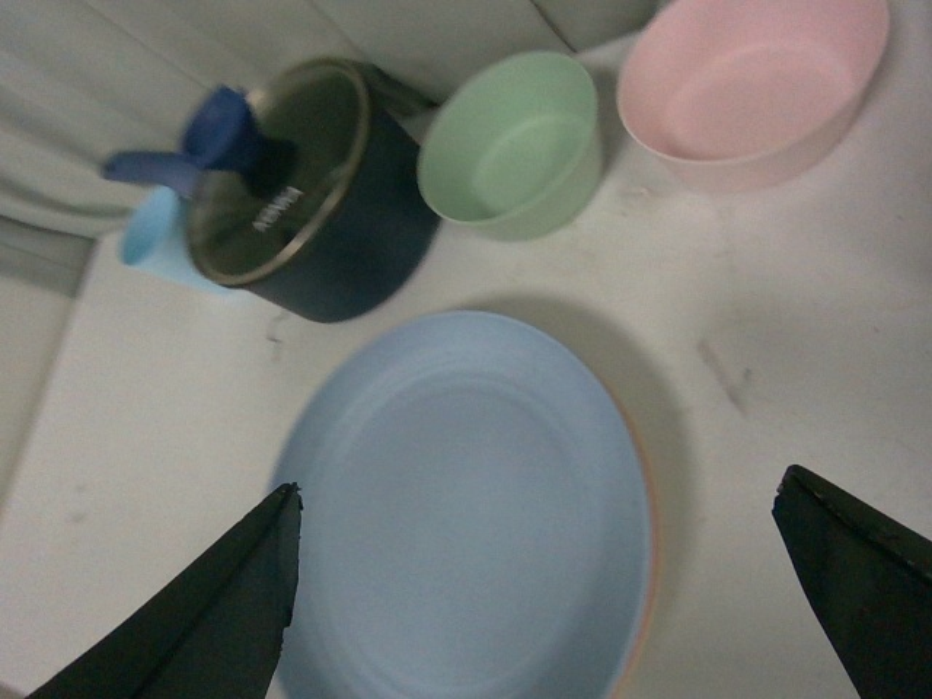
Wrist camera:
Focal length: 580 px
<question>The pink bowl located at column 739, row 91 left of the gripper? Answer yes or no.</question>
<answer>no</answer>
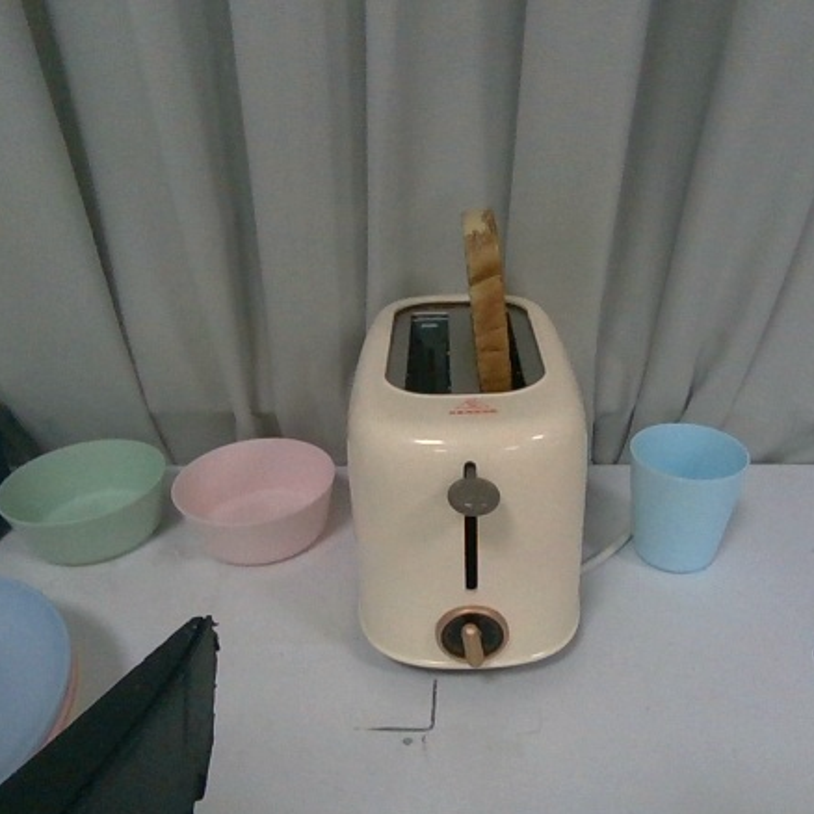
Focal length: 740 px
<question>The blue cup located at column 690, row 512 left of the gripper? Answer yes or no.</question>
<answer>no</answer>
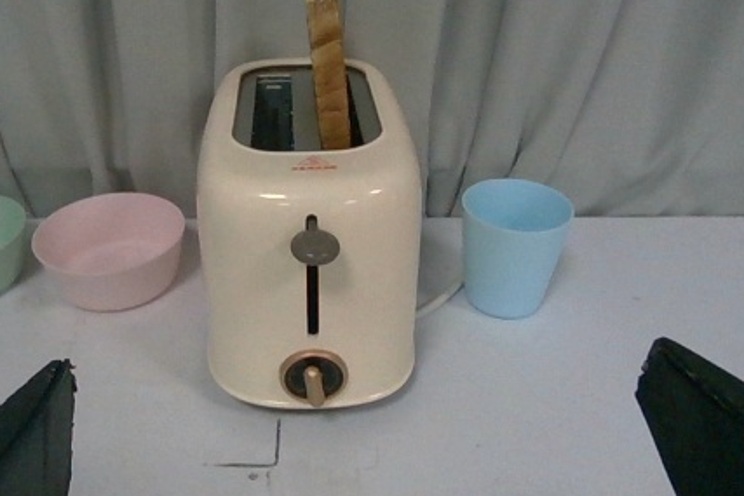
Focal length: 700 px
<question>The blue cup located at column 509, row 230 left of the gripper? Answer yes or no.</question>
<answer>no</answer>
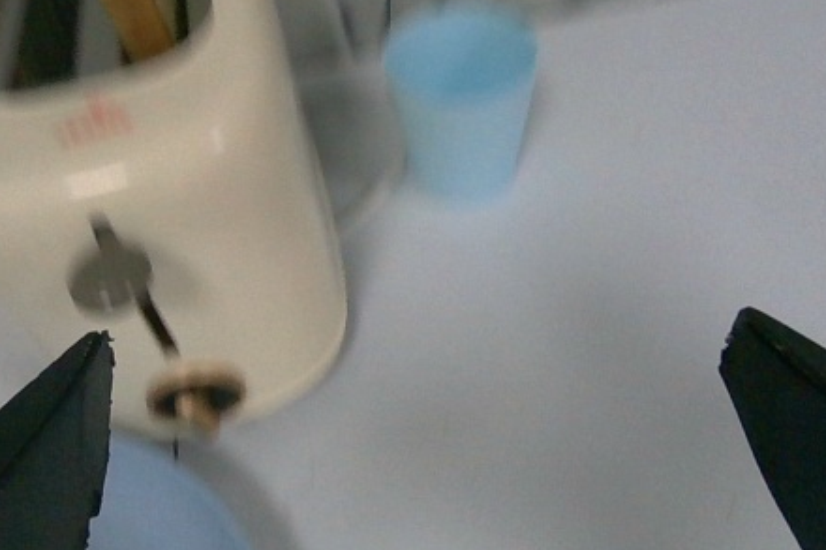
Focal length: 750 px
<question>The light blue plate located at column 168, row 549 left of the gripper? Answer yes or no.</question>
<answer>yes</answer>
